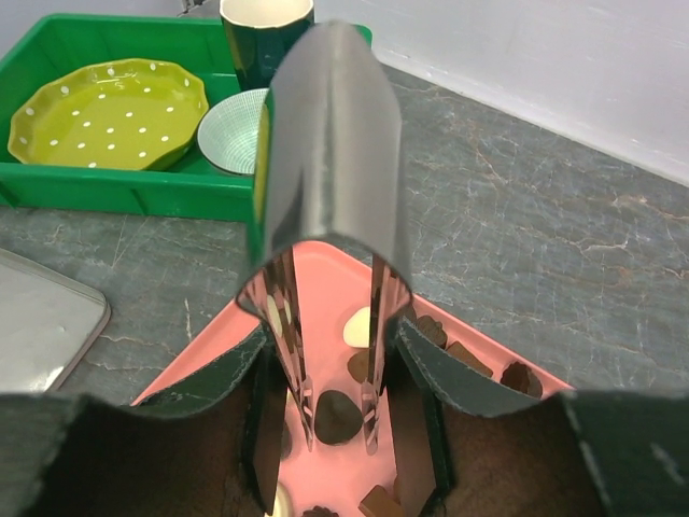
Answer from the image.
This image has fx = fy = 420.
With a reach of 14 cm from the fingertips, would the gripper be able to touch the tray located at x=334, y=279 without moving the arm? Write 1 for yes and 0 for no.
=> 0
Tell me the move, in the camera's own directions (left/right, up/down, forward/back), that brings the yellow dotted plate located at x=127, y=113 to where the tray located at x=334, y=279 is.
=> Right 22.5 cm, down 17.3 cm and back 10.7 cm
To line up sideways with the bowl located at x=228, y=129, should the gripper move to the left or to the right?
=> Left
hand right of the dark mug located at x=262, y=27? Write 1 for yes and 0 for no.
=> 1
